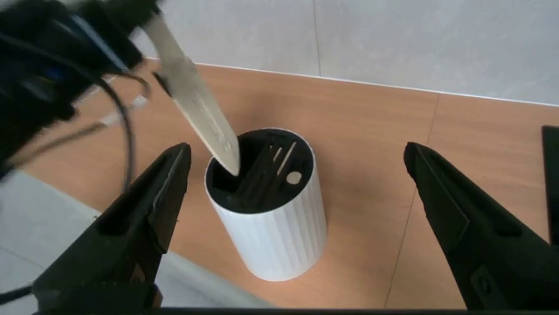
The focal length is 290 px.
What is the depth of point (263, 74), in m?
0.941
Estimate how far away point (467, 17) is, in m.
0.580
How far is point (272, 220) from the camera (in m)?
0.338
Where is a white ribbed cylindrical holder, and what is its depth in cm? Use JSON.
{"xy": [278, 236], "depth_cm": 36.0}
